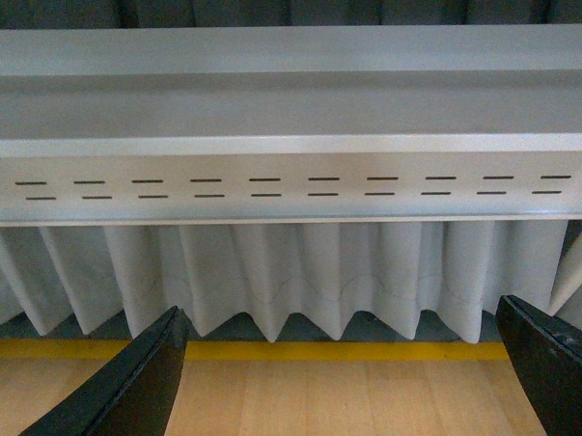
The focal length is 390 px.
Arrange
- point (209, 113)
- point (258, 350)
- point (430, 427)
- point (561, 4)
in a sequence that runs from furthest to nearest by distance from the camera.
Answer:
point (258, 350) → point (430, 427) → point (561, 4) → point (209, 113)

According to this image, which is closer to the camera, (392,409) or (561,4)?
(561,4)

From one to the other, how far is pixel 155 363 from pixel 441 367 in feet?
2.552

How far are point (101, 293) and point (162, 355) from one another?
80.1cm

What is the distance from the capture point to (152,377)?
80 mm

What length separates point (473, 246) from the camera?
0.687 metres

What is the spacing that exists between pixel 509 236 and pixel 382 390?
369mm

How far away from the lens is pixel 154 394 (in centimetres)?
8.1

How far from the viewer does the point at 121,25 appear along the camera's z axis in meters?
0.583

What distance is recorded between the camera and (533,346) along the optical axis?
8.3cm

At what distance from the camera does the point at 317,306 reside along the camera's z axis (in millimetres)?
772

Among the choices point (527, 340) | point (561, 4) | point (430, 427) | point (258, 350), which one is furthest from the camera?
point (258, 350)

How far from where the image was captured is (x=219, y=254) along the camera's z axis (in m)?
0.759

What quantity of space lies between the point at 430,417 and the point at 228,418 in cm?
36.0

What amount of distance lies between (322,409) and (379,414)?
0.334 feet

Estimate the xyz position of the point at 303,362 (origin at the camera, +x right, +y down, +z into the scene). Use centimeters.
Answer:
(2.5, 28.8, 76.1)

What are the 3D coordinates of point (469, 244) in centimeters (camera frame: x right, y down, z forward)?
(32.4, 4.8, 69.2)

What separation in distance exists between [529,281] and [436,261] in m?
0.161

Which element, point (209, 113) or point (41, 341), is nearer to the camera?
point (209, 113)

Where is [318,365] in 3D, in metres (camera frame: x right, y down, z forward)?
(0.053, 0.291, 0.755)

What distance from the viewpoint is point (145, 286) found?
74.7cm

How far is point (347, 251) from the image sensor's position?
752 millimetres
